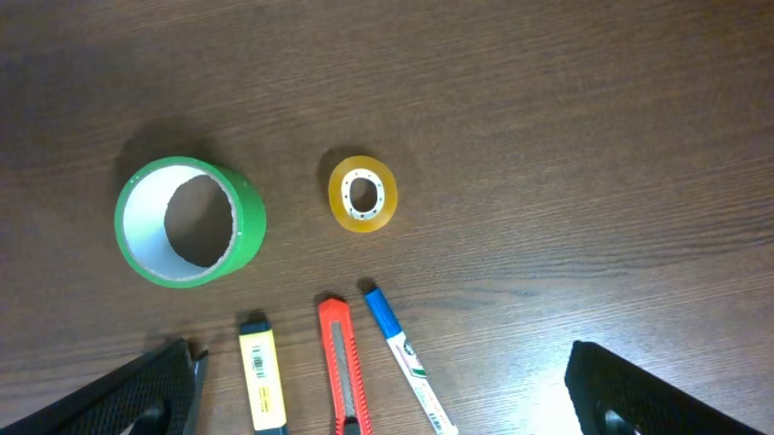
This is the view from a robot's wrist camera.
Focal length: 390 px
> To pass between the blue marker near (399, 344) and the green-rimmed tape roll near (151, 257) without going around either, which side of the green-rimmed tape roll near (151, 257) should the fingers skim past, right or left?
right
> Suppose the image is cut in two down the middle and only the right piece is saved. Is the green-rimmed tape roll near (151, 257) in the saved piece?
no
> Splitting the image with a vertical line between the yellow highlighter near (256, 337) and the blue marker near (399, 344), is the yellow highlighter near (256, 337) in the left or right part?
left
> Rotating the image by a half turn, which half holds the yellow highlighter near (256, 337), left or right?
right
